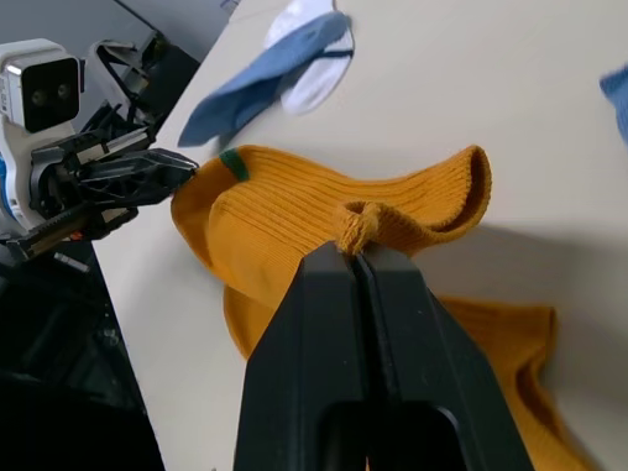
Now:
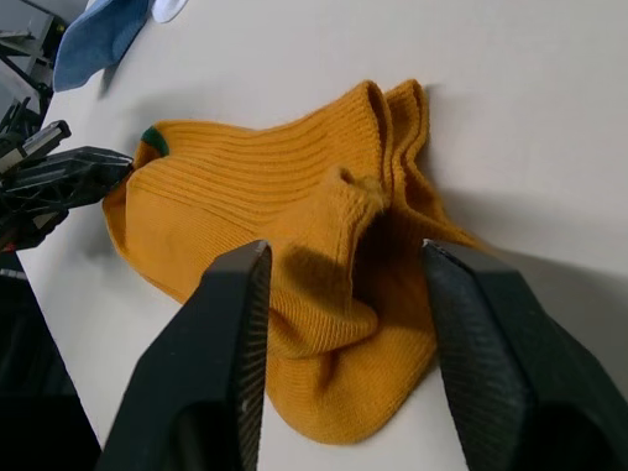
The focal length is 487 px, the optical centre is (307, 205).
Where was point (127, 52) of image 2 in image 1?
[249, 125]
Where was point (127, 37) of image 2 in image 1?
[252, 113]
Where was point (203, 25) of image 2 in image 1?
[334, 137]
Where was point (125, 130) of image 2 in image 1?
hidden
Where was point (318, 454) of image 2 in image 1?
out of view
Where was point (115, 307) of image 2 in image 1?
[209, 376]
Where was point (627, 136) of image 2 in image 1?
out of view
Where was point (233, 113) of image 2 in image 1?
hidden
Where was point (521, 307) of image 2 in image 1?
on the gripper
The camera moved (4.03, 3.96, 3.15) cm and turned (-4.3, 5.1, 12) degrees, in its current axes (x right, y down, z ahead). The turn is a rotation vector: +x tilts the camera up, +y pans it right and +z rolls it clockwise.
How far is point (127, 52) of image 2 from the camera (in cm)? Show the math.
Match in image 1: (249, 125)
Lens distortion: small
Without the rotation = (249, 125) rotated by (4.3, -5.1, -12) degrees = (184, 104)
Parallax in x = 184 - 127 = 57 px
Pixels from centre = 184 - 307 = -123 px
Depth = (focal length · move right - pixels from centre · move ahead) / parallax = (487 · 4.03 - (-123) · 3.15) / 57 = (1962.61 - (-387.45)) / 57 = 2350.06 / 57 = 41.2 cm
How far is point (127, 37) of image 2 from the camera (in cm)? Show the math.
Match in image 1: (252, 113)
Lens distortion: small
Without the rotation = (252, 113) rotated by (4.3, -5.1, -12) degrees = (184, 92)
Parallax in x = 184 - 127 = 57 px
Pixels from centre = 184 - 307 = -123 px
Depth = (focal length · move right - pixels from centre · move ahead) / parallax = (487 · 4.03 - (-123) · 3.15) / 57 = (1962.61 - (-387.45)) / 57 = 2350.06 / 57 = 41.2 cm
